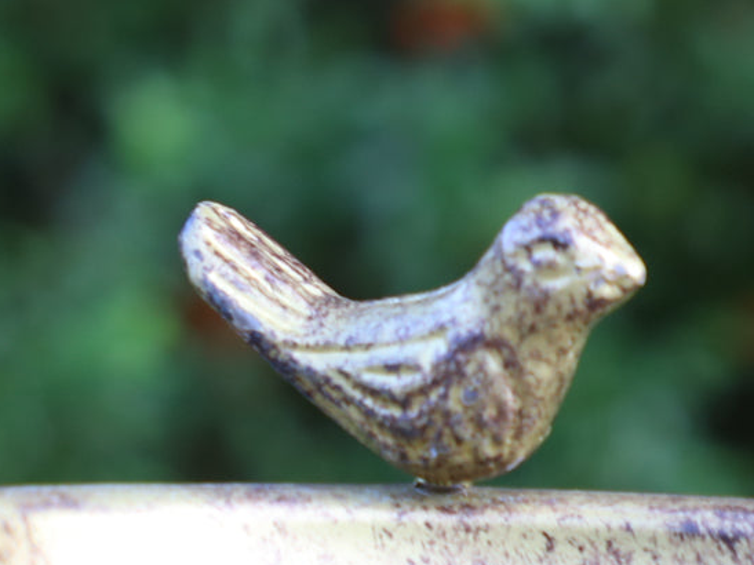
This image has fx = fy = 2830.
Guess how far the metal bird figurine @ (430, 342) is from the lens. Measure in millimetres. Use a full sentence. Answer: Measured from the camera, the metal bird figurine @ (430, 342) is 421 millimetres away.
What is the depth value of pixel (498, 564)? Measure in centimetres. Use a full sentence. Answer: The camera is separated from pixel (498, 564) by 42 centimetres.
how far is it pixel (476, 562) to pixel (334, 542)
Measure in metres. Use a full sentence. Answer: In the real scene, pixel (476, 562) and pixel (334, 542) are separated by 0.02 metres, point to point.
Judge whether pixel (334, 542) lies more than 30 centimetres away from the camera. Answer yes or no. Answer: yes
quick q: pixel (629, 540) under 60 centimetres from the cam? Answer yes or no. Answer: yes
